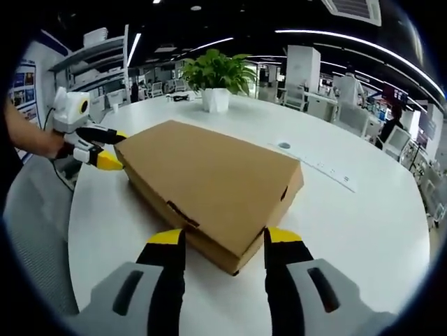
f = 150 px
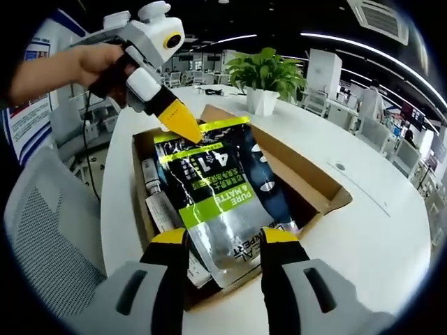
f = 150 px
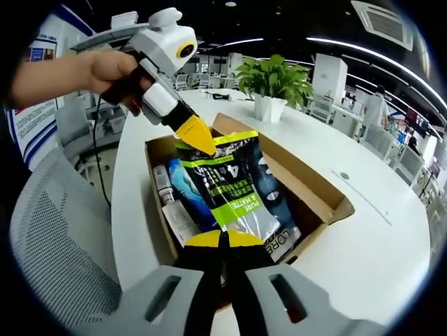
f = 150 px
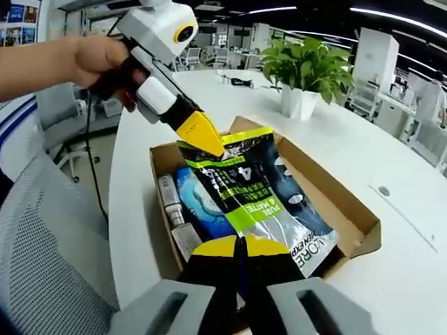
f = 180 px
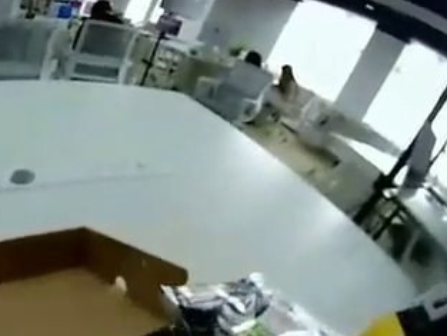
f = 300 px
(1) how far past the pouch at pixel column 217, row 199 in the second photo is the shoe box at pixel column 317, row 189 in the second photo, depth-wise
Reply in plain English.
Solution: The front-to-back separation from the pouch at pixel column 217, row 199 in the second photo back to the shoe box at pixel column 317, row 189 in the second photo is 0.4 ft.
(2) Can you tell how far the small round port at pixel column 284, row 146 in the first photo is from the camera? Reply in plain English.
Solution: The scene depth at the small round port at pixel column 284, row 146 in the first photo is 1.4 ft.
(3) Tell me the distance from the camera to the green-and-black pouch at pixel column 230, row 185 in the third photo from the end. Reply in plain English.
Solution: The distance between the camera and the green-and-black pouch at pixel column 230, row 185 in the third photo from the end comes out to 0.5 ft.
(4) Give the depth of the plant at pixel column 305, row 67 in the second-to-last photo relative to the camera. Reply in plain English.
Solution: Seen from the camera, the plant at pixel column 305, row 67 in the second-to-last photo lies at a depth of 1.5 ft.
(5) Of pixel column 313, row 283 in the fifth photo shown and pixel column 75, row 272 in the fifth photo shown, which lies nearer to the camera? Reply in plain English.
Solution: Comparing how far pixel column 313, row 283 in the fifth photo shown and pixel column 75, row 272 in the fifth photo shown are from the camera, the nearer is pixel column 75, row 272 in the fifth photo shown.
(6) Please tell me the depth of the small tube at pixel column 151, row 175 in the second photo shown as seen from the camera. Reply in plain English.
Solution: In camera coordinates, the small tube at pixel column 151, row 175 in the second photo shown has a depth of 0.8 ft.
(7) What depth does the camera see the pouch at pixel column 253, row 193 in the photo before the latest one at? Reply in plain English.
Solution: The pouch at pixel column 253, row 193 in the photo before the latest one has a depth from the camera of 0.5 ft.
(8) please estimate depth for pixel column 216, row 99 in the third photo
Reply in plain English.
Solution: The distance from the camera to pixel column 216, row 99 in the third photo is 3.4 ft.
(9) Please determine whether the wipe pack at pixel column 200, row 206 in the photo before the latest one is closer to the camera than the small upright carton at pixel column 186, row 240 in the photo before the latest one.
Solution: no
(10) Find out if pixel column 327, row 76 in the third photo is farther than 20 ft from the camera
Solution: no
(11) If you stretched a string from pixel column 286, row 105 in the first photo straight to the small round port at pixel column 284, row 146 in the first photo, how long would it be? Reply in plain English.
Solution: Measured in 3D, the distance from pixel column 286, row 105 in the first photo to the small round port at pixel column 284, row 146 in the first photo is 10.0 ft.
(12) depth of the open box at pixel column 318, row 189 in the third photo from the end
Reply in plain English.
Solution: Along the camera's viewing axis, the open box at pixel column 318, row 189 in the third photo from the end is 0.9 ft out.
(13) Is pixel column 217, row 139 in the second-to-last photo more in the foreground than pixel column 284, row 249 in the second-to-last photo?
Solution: no
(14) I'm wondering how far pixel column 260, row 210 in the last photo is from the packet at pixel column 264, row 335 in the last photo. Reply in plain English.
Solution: The packet at pixel column 264, row 335 in the last photo and pixel column 260, row 210 in the last photo sit about 1.4 ft from each other.
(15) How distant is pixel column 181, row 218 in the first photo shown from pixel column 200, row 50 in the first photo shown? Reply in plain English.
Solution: The straight-line distance between pixel column 200, row 50 in the first photo shown and pixel column 181, row 218 in the first photo shown is 24.5 ft.
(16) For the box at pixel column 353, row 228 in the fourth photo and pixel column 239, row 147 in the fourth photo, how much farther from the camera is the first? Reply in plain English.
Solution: Subtracting the depth of pixel column 239, row 147 in the fourth photo from that of the box at pixel column 353, row 228 in the fourth photo gives 0.2 ft.
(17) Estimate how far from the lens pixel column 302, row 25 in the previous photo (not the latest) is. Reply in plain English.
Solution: The scene depth at pixel column 302, row 25 in the previous photo (not the latest) is 14.6 ft.
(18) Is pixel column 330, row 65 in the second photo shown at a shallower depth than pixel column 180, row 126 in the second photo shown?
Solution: no
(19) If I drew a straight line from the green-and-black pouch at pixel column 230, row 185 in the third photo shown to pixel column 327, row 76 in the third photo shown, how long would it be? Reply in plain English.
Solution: Pixel column 327, row 76 in the third photo shown lies at a distance from the green-and-black pouch at pixel column 230, row 185 in the third photo shown of about 18.9 ft.
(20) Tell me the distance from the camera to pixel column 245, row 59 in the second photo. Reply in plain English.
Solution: The distance between the camera and pixel column 245, row 59 in the second photo comes out to 1.7 ft.
